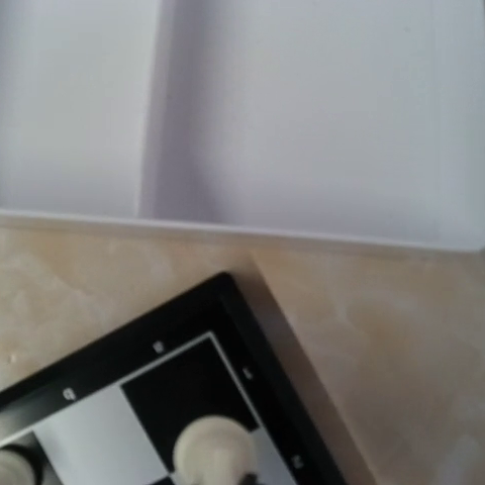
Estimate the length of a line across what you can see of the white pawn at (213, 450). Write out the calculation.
True size ≈ 1.8 cm
Endpoints: (174, 450), (255, 450)
Apparent size = 255 - 174 = 81 px
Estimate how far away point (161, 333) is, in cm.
15.5
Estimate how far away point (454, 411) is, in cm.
16.6
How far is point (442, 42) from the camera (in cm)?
17.6
